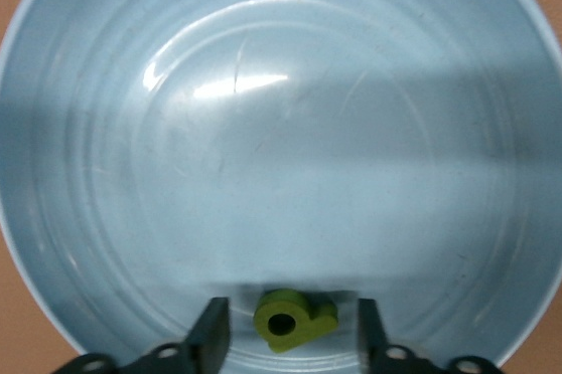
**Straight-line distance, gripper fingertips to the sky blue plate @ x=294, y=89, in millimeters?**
100mm

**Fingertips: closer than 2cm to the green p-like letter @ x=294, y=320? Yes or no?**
Yes

